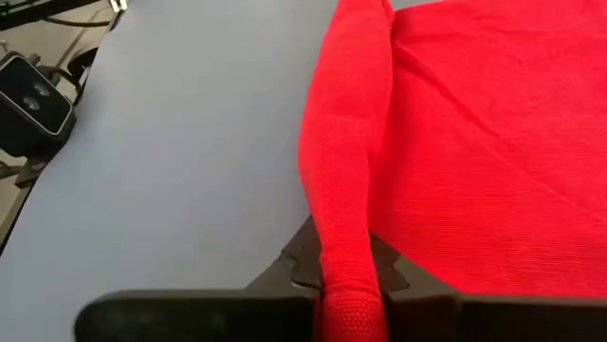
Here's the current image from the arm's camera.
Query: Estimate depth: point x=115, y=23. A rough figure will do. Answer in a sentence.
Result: From where the picture was taken, point x=115, y=23 is about 36 centimetres away.
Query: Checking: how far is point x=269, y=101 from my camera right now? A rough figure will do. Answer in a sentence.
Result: The z-distance from the camera to point x=269, y=101 is 19 centimetres.
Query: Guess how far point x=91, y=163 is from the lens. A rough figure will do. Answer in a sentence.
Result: The range from the camera to point x=91, y=163 is 19 centimetres.
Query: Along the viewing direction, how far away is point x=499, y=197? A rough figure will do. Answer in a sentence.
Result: From the lens, point x=499, y=197 is about 13 centimetres away.
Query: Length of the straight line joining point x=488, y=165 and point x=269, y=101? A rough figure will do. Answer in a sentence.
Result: The straight-line distance between point x=488, y=165 and point x=269, y=101 is 12 centimetres.
